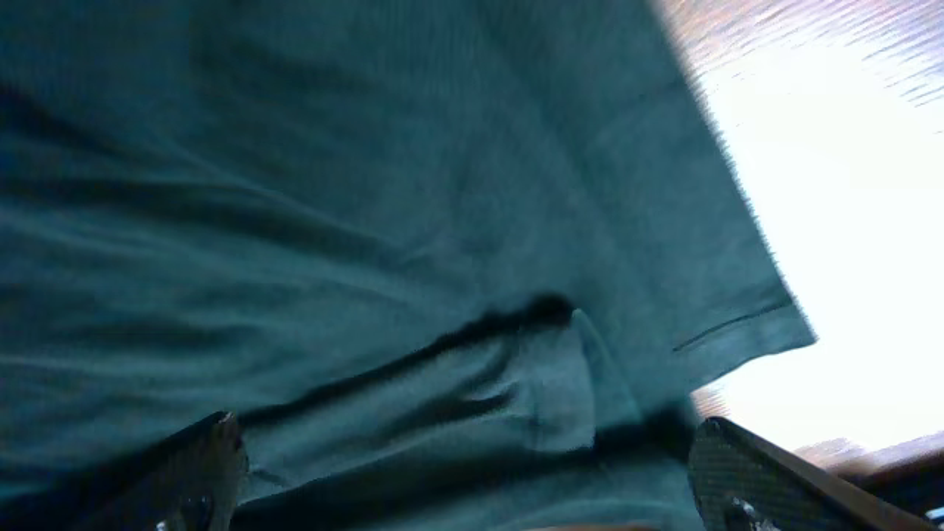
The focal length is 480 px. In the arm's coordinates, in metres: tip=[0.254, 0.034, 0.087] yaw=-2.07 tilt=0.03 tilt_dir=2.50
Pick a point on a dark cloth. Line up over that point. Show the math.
Dark cloth: at (316, 177)
Going straight down, the gripper lands at: (470, 239)
Error right in the picture ~ -0.056 m
Error up in the picture ~ 0.024 m
Picture right, in the arm's axes = (cos(yaw), sin(yaw)) = (cos(-2.07), sin(-2.07)) = (-0.479, -0.878)
Picture up, in the arm's axes = (-sin(yaw), cos(yaw)) = (0.878, -0.479)
Move = error right * picture right + error up * picture up = -0.056 * (-0.479, -0.878) + 0.024 * (0.878, -0.479) = (0.048, 0.038) m
New position = tip + move = (0.254, 0.034) + (0.048, 0.038) = (0.302, 0.072) m
Distance to move = sqrt(0.048**2 + 0.038**2) = 0.061 m
Lined up to begin with (within 0.02 m)? 0.061 >= 0.02, so no
